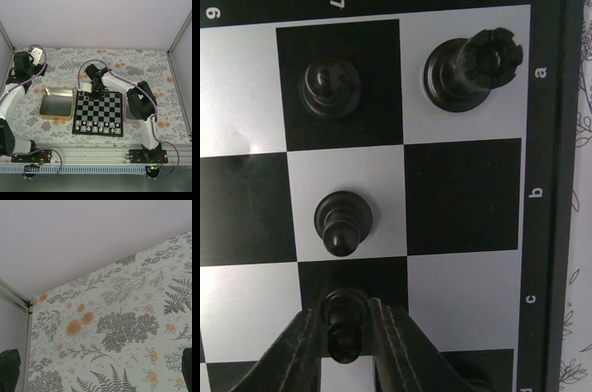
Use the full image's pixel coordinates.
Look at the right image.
### Does the end effector need a leftward or rightward shift to align with the board at [547, 133]?
right

### How far forward of the tool tip is the board at [547, 133], along the tool axis?
2.3 centimeters

### How far does the black pawn at [343, 330] sit from the gripper fingertips?
0.8 centimeters

